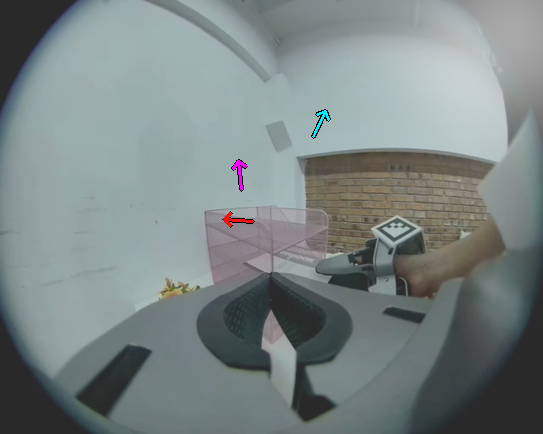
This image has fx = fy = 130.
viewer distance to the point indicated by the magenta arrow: 63.6 cm
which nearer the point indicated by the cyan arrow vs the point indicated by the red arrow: the point indicated by the red arrow
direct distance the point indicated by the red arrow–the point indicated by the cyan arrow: 103.9 cm
